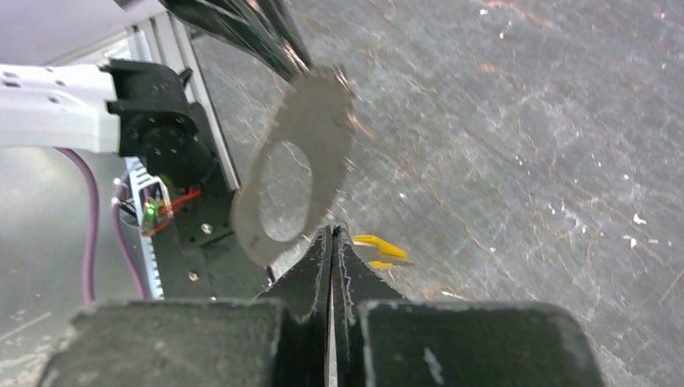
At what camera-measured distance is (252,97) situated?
481 millimetres

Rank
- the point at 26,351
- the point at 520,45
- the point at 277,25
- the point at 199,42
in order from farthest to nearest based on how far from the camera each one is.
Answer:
the point at 199,42, the point at 520,45, the point at 26,351, the point at 277,25

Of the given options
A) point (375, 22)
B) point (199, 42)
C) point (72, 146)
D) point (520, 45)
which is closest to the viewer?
point (72, 146)

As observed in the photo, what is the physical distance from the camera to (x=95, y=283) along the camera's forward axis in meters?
0.401

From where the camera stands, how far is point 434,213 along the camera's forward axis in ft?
1.258

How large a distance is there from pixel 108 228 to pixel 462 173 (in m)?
0.416

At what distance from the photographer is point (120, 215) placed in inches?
16.92

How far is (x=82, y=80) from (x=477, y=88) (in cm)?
40.5

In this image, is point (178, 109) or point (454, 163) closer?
point (178, 109)

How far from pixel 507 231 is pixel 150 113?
35.1 cm

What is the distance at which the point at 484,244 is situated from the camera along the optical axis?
364mm

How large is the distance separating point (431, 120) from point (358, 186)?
0.386 ft

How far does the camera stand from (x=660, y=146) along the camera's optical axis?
0.380 meters

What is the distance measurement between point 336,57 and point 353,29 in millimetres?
55

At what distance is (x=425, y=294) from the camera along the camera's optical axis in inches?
13.89

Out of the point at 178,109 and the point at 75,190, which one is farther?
the point at 75,190

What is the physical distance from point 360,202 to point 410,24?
0.266m

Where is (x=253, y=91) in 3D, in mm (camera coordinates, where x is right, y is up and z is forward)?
(-118, 136, 485)

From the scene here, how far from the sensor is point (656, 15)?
1.461ft

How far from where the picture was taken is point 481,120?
0.420m

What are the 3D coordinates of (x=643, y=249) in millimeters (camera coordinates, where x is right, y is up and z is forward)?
(283, -53, 342)

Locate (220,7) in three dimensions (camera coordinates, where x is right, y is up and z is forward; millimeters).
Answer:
(-57, 88, 170)

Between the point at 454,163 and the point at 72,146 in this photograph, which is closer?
the point at 72,146
